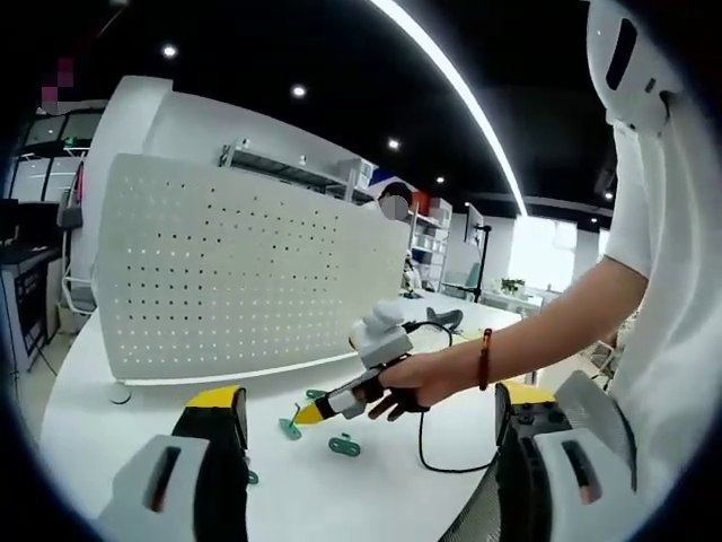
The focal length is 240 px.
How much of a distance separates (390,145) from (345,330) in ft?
12.53

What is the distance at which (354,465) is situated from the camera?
0.796ft

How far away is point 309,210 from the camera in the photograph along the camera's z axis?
1.426 ft

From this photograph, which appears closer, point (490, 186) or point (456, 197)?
point (490, 186)

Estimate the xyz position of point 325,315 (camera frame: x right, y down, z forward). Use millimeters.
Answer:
(-92, 86, 516)

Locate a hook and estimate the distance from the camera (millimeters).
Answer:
(291,427), 290 millimeters

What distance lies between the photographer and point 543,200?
3799 millimetres

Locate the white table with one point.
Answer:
(102, 434)

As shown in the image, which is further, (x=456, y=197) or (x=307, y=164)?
(x=456, y=197)

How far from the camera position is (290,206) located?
1.328 ft

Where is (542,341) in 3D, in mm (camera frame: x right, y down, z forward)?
(189, 70, 200)

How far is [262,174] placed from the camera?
251.4 cm

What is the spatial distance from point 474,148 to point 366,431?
13.268 feet

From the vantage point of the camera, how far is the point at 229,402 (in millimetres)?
82

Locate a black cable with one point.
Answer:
(422, 444)

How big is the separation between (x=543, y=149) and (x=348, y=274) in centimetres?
376.6

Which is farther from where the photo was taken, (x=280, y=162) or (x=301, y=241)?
(x=280, y=162)

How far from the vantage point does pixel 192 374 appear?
12.36 inches

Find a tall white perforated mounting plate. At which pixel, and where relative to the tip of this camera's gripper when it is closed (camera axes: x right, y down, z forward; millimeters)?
(237, 282), offset (-216, -39, 237)

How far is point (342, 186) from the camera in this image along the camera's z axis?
9.919ft

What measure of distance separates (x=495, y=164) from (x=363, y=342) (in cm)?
441.6
